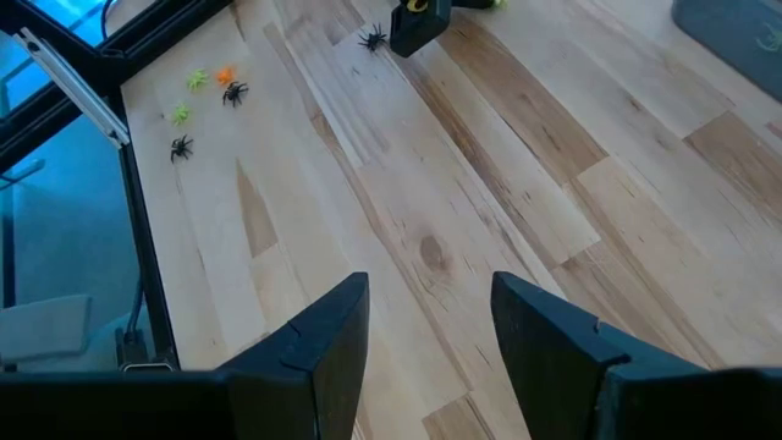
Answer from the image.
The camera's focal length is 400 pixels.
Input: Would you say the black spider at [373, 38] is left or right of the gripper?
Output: Left
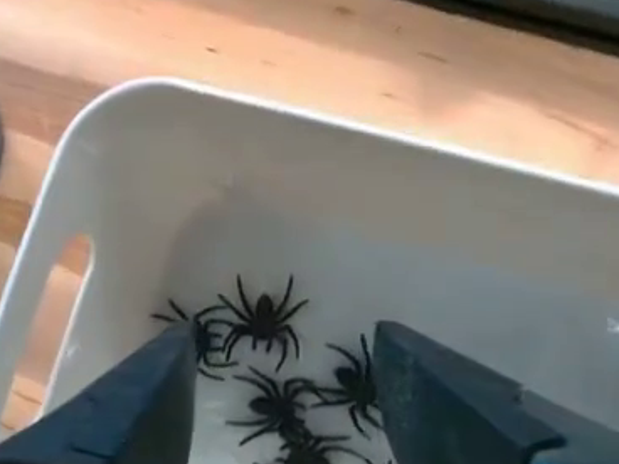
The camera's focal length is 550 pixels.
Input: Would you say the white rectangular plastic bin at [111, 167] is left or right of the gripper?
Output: Left
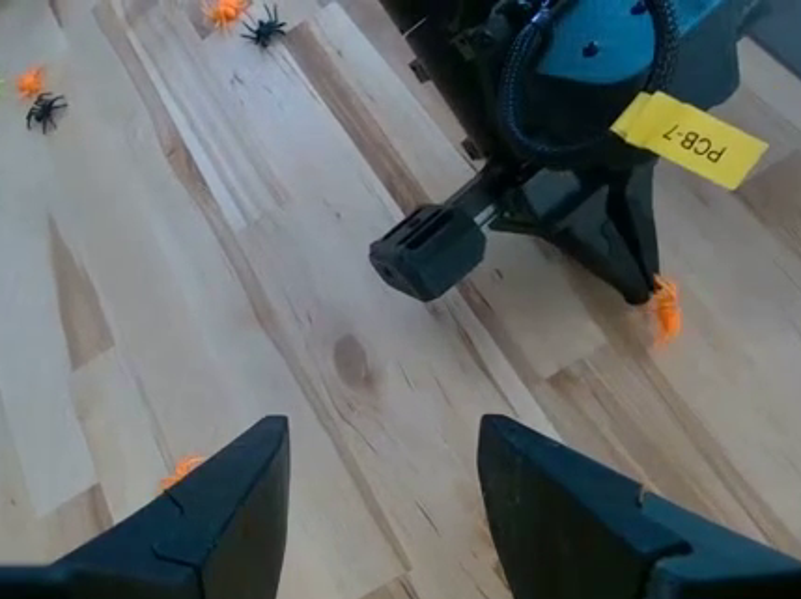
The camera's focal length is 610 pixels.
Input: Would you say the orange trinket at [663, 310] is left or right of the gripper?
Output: Right
